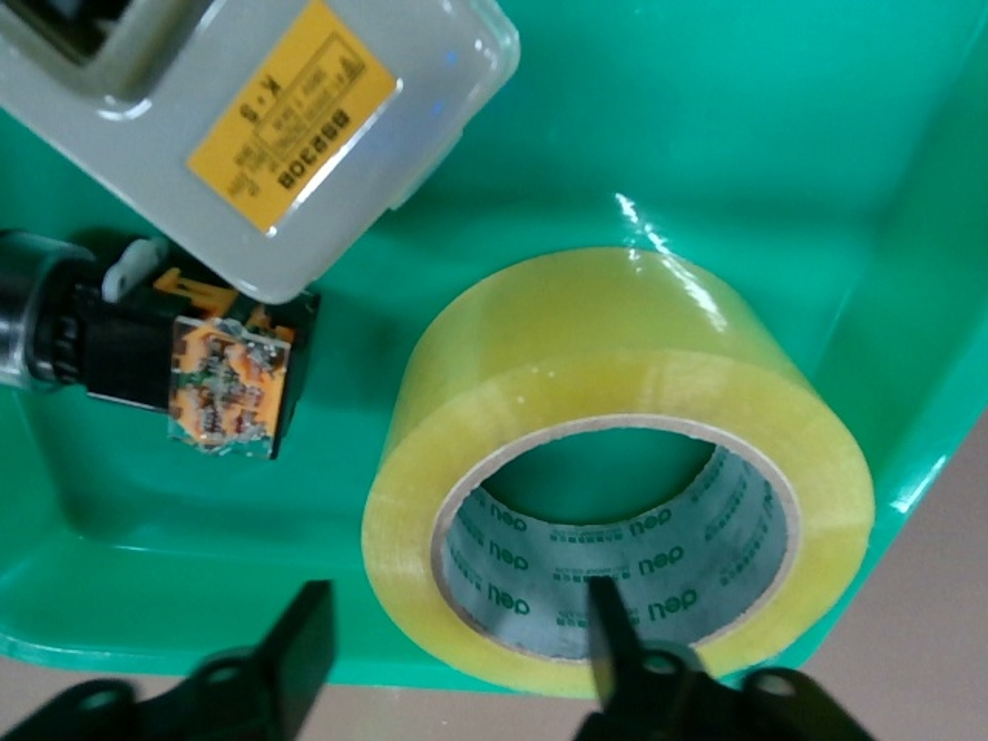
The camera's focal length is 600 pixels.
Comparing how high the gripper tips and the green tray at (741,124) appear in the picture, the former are lower.
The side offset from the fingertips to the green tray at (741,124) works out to 6.2 centimeters right.
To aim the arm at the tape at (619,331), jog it 3.2 centimeters right and 7.5 centimeters up.
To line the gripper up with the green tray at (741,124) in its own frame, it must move 11.9 centimeters up.
